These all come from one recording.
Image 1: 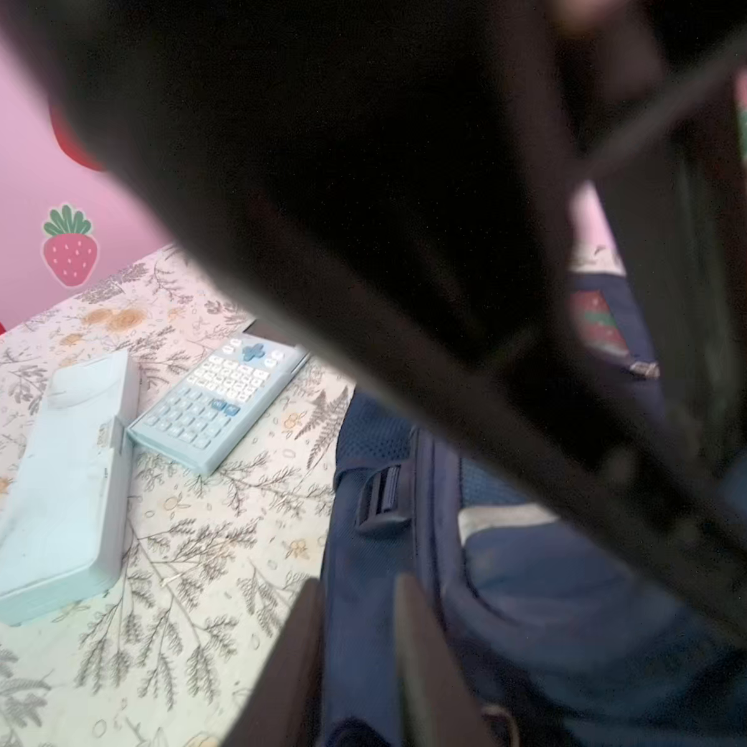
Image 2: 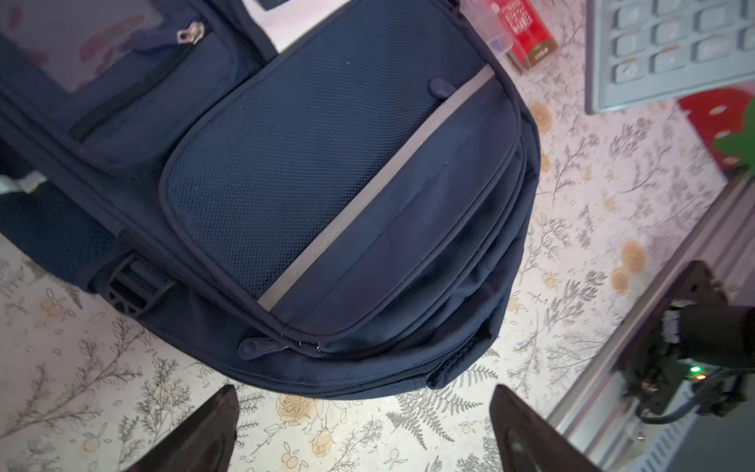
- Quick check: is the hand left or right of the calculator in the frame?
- left
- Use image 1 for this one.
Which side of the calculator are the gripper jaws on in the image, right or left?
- right
